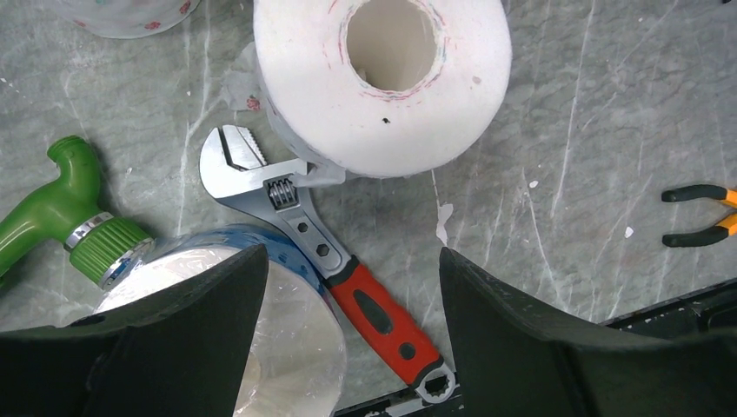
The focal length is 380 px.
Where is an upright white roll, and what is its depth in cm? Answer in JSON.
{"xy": [382, 87], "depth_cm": 15.9}
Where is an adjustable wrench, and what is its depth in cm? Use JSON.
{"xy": [348, 287], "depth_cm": 26.2}
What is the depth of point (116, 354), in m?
0.058
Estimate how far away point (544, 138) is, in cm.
30.4
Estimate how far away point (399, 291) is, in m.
0.285
